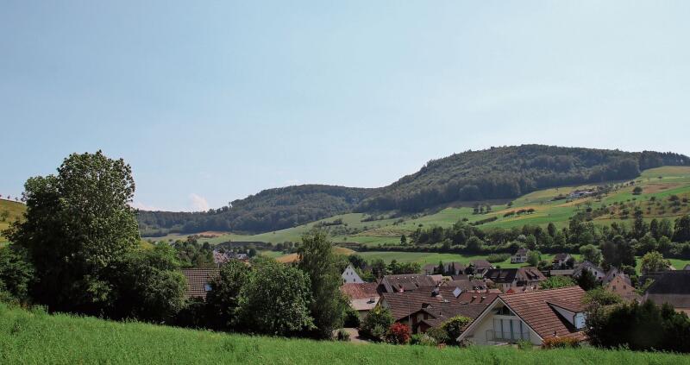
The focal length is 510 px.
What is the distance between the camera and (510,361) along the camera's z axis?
15.0 meters

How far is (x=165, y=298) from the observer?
98.3 feet

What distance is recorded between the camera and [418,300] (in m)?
49.6

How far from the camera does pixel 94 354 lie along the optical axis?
11883mm

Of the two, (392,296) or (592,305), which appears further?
(392,296)

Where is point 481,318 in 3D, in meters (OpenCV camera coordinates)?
(7.10, 7.08, 26.64)

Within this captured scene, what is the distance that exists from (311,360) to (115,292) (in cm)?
1995

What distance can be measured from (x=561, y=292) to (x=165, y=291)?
23122 millimetres

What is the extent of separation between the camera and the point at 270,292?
99.1 ft

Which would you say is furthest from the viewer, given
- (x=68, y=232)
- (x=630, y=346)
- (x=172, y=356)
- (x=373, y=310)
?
(x=373, y=310)

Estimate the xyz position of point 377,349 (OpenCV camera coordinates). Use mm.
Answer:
(1156, 5982, 18344)

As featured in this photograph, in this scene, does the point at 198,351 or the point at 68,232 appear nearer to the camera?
the point at 198,351

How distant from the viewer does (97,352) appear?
1215 centimetres

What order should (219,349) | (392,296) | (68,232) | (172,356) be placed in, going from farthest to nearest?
(392,296), (68,232), (219,349), (172,356)

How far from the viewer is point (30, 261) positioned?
2828 cm

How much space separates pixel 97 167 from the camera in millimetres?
31031

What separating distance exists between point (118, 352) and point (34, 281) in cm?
1946

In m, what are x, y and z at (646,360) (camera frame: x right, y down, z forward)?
(9.11, 5.37, 15.50)

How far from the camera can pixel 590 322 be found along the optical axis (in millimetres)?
23891

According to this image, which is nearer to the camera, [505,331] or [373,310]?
[505,331]

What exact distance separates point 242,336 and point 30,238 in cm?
1665

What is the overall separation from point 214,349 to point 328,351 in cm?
375

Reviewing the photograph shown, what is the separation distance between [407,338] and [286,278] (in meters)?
9.73
